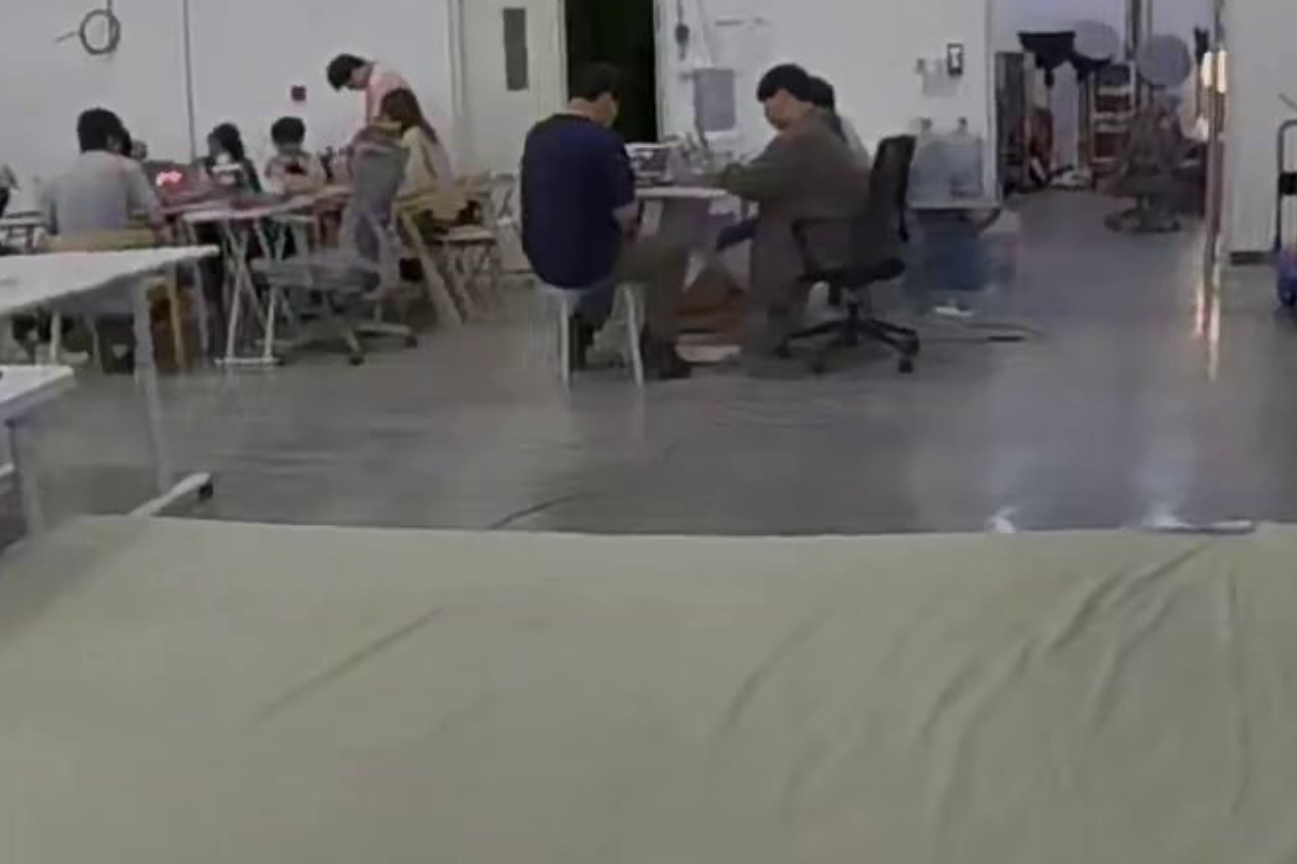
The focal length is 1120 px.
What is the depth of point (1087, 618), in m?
1.24
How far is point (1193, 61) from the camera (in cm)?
694.2
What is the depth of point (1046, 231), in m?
7.22
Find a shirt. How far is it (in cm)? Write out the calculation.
Location: (579, 184)
Endpoints: (577, 115), (577, 290)
Span in the image = 290 - 115 = 175 px
Real span ≈ 66.6 cm
Depth = focal length * real span / span in the image = 1120 * 66.6 / 175 = 426.2 cm
